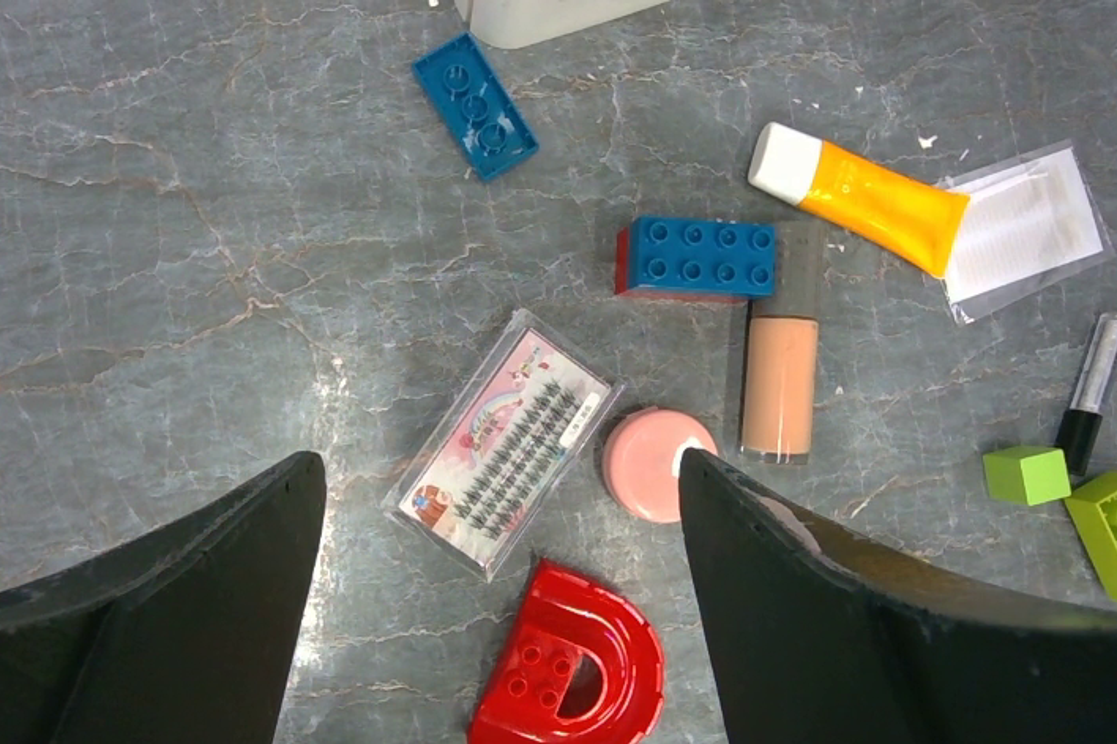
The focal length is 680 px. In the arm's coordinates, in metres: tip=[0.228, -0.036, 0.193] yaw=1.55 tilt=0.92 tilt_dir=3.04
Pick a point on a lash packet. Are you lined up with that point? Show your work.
Lash packet: at (508, 442)
Spot straight below the gripper: (463, 431)
Offset right in the picture ≈ 0.022 m
Offset up in the picture ≈ -0.006 m
Picture right, in the arm's axes = (cos(yaw), sin(yaw)) = (cos(1.55), sin(1.55)) = (0.021, 1.000)
Picture up, in the arm's axes = (-sin(yaw), cos(yaw)) = (-1.000, 0.021)
Move = offset right × picture right + offset up × picture up = 0.022 × (0.021, 1.000) + (-0.006) × (-1.000, 0.021) = (0.006, 0.022) m
Target = tip + move = (0.228, -0.036) + (0.006, 0.022) = (0.234, -0.014) m
Distance to move = √(0.006² + 0.022²) = 0.023 m
Lined up (within 0.02 m)? 0.023 ≥ 0.02, so no
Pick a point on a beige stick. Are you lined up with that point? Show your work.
Beige stick: at (780, 379)
Spot straight below the gripper: (463, 431)
Offset right in the picture ≈ 0.150 m
Offset up in the picture ≈ 0.023 m
Picture right, in the arm's axes = (cos(yaw), sin(yaw)) = (cos(1.55), sin(1.55)) = (0.021, 1.000)
Picture up, in the arm's axes = (-sin(yaw), cos(yaw)) = (-1.000, 0.021)
Move = offset right × picture right + offset up × picture up = 0.150 × (0.021, 1.000) + 0.023 × (-1.000, 0.021) = (-0.020, 0.150) m
Target = tip + move = (0.228, -0.036) + (-0.020, 0.150) = (0.208, 0.114) m
Distance to move = √((-0.020)² + 0.150²) = 0.151 m
Lined up (within 0.02 m)? 0.151 ≥ 0.02, so no
